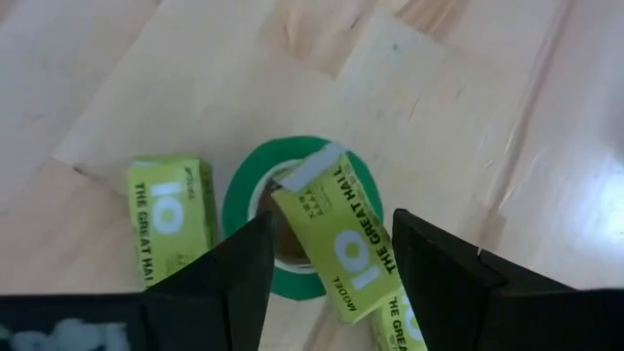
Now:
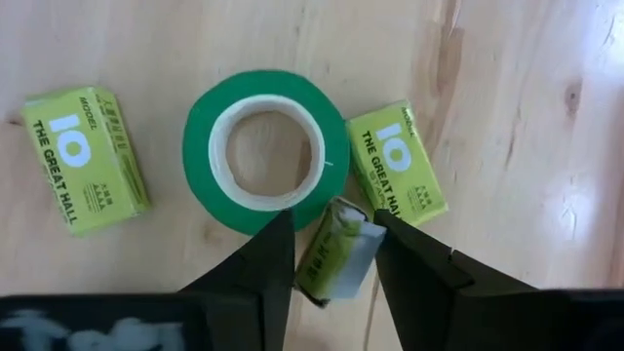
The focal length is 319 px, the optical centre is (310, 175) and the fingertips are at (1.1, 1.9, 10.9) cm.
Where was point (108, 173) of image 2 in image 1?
[195, 246]
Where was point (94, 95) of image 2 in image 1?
[198, 166]
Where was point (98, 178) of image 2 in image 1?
[184, 250]
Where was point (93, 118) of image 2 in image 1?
[192, 189]
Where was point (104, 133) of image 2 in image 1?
[200, 205]
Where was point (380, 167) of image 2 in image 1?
[400, 331]
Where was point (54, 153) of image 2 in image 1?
[147, 216]
